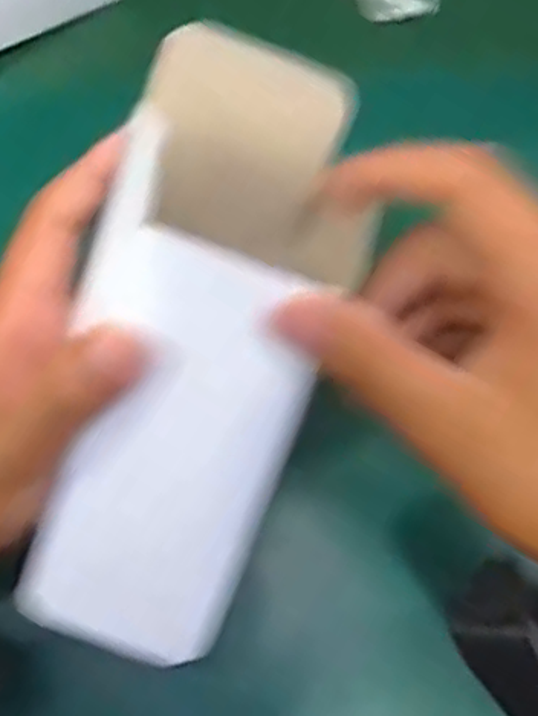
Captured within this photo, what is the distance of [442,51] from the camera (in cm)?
55.0

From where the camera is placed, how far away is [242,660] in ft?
1.172

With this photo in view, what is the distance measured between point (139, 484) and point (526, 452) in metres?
0.120

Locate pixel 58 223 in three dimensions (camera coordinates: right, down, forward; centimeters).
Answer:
(-7.1, -4.5, 28.7)

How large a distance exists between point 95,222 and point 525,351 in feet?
0.469

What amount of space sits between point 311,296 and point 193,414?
2.24 inches

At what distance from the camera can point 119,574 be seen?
29.1 cm

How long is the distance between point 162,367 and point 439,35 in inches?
14.98

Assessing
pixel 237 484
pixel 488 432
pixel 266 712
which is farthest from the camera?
pixel 266 712

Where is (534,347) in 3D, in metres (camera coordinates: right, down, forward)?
(0.073, -0.003, 0.239)

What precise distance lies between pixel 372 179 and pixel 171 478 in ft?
0.372

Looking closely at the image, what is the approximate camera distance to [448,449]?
24.1cm

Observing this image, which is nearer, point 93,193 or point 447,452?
point 447,452

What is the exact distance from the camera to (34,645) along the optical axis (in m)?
0.369

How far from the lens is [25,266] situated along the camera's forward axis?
28.8cm

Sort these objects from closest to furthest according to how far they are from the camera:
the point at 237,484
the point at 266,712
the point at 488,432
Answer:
the point at 488,432 < the point at 237,484 < the point at 266,712

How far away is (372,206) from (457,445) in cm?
7.4

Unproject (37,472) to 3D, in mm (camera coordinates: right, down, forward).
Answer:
(-73, 36, 274)

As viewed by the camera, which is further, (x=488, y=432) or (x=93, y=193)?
(x=93, y=193)

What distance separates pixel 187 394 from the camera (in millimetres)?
271

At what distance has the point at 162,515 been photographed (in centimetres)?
28.4

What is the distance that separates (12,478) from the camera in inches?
10.73

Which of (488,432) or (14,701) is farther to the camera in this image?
(14,701)
